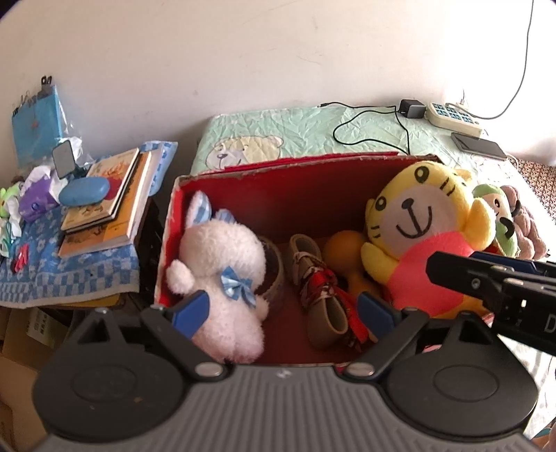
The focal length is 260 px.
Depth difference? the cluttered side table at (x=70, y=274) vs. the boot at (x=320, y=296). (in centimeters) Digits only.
8.8
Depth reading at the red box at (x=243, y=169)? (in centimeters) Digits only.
25.2
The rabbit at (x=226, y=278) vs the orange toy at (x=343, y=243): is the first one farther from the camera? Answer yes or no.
no
